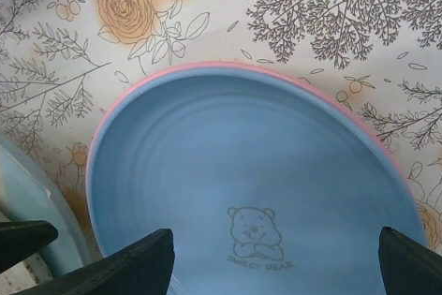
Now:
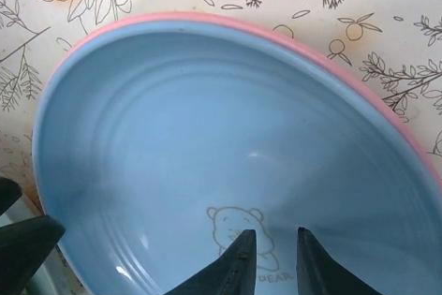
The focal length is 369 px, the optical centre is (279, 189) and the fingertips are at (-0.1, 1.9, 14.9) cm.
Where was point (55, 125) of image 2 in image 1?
[110, 144]
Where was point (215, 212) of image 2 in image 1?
[235, 211]
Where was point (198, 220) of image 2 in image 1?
[218, 217]
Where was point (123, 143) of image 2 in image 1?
[163, 154]
